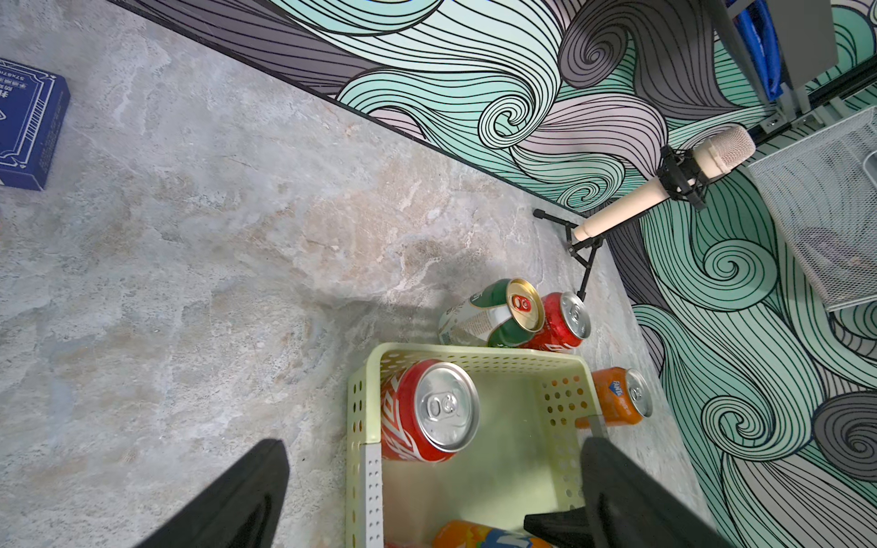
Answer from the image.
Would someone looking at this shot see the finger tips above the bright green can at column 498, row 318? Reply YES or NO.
NO
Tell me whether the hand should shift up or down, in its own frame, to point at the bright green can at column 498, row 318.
down
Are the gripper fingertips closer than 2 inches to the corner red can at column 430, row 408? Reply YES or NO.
NO
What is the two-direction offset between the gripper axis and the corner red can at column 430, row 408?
left: 0.1 inches; down: 2.9 inches
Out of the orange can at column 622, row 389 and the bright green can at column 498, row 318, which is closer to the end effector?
closer: the bright green can
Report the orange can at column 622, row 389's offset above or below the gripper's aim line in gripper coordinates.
down: 7.2 inches
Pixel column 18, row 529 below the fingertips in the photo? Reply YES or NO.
YES
